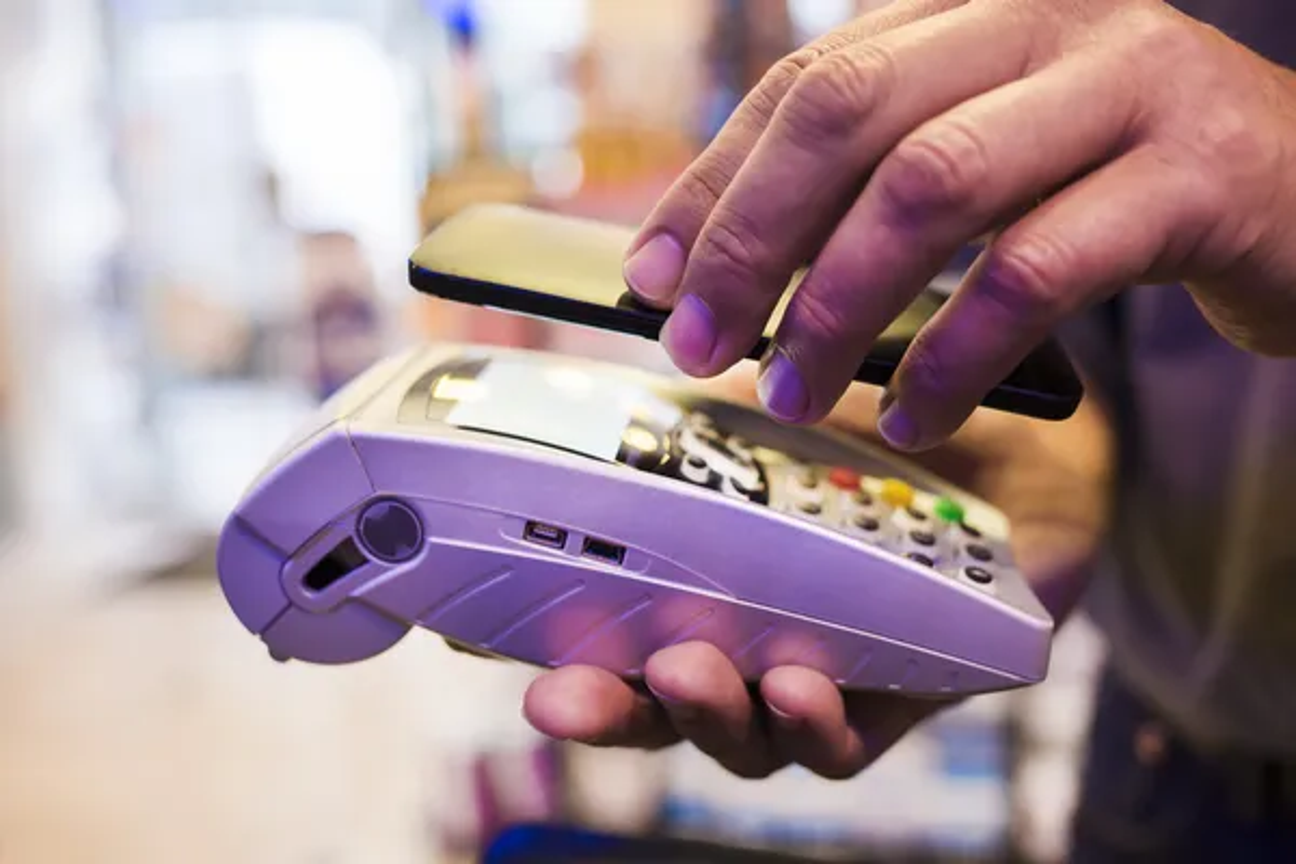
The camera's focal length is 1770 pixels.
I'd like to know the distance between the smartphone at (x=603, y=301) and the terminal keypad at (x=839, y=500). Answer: Roughly 72 mm.
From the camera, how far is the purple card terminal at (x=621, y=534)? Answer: Roughly 362 mm.
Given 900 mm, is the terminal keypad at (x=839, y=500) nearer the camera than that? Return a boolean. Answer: True
